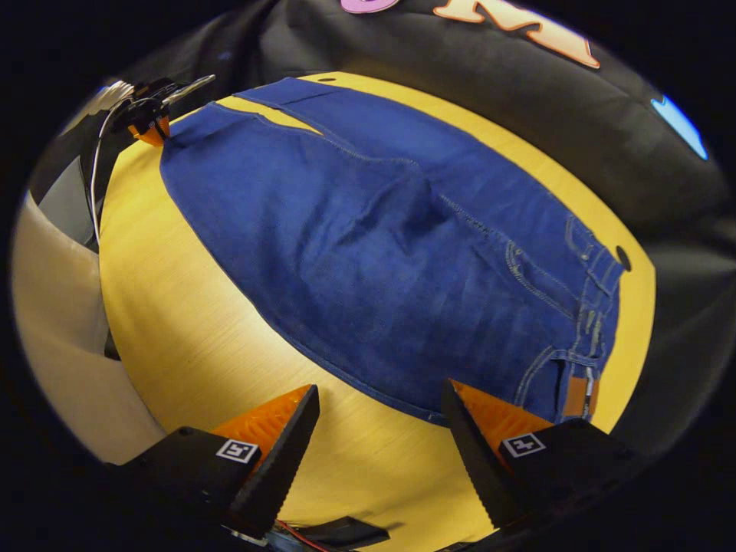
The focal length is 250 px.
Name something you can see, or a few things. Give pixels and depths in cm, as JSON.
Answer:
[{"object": "jeans", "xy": [379, 252], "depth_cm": 20.0}, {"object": "waist", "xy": [579, 338], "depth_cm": 16.4}]

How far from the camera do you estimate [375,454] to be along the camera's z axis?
14.0 cm

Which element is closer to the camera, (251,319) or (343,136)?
(251,319)

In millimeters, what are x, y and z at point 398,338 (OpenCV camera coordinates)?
(22, 52, 174)

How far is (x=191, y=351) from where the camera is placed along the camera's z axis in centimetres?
16.6

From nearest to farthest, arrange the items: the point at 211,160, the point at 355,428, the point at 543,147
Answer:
the point at 355,428 < the point at 211,160 < the point at 543,147

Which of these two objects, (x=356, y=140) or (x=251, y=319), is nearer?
(x=251, y=319)

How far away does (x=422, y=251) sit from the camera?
0.662ft

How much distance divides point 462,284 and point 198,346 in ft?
0.773

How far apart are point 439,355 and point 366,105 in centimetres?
43.6

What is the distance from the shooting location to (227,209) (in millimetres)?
217

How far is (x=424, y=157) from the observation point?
261mm

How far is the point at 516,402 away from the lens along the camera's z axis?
14.3 cm

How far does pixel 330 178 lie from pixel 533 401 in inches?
12.00

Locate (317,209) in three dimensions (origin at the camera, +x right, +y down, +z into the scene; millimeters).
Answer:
(-47, -69, 216)

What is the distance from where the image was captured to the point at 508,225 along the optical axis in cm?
22.2

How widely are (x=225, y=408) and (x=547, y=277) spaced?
327 mm

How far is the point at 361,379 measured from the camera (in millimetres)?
162
